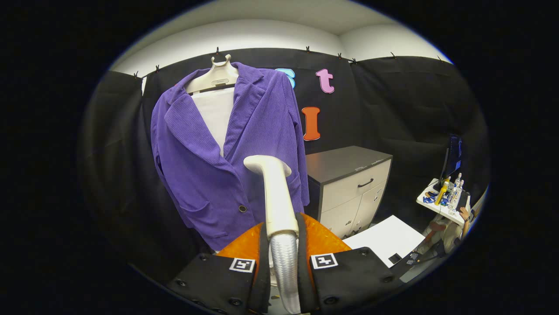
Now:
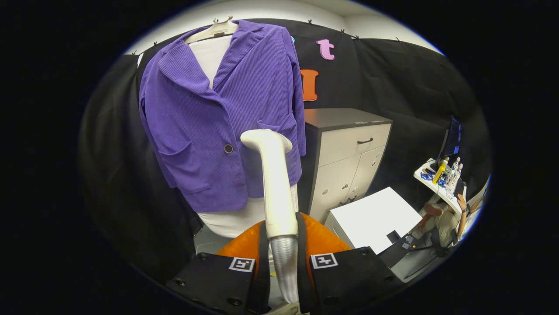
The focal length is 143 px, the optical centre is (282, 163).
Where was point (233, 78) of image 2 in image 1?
[241, 146]
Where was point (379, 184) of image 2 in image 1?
[383, 213]
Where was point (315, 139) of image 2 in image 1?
[318, 192]
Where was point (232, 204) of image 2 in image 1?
hidden
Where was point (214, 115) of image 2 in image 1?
[228, 182]
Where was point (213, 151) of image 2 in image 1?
[229, 209]
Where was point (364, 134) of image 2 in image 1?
[364, 177]
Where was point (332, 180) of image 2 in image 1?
[335, 220]
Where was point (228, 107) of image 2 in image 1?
[240, 175]
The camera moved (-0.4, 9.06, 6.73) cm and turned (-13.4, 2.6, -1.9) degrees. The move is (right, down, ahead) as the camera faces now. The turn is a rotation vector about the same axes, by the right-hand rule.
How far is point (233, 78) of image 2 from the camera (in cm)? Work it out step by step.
Match in image 1: (241, 146)
Lens distortion: too large to triangulate
Estimated depth ≈ 26.1 cm
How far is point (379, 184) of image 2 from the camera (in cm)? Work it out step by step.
Match in image 1: (383, 213)
Lens distortion: too large to triangulate
Estimated depth ≈ 136.2 cm
